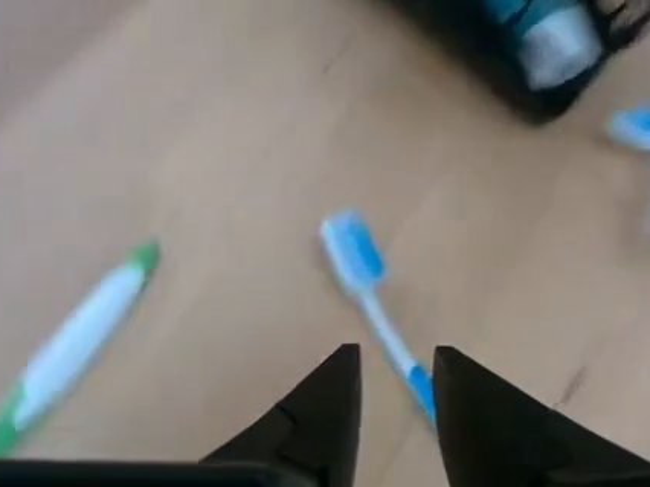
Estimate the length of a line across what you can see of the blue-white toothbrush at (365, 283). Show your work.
True size ~ 8.5 cm
Edges: (335, 213), (422, 413)
Size in pixels = sqrt((422 - 335)**2 + (413 - 213)**2) = 218 px
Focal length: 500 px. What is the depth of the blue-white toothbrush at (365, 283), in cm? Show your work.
Distance = focal length * true size / size in pixels = 500 * 8.5 / 218 = 19.5 cm
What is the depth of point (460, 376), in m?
0.09
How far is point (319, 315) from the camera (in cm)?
19.0
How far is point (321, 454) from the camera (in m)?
0.06
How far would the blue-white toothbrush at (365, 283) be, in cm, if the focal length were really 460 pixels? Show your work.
Distance = focal length * true size / size in pixels = 460 * 8.5 / 218 = 17.9 cm
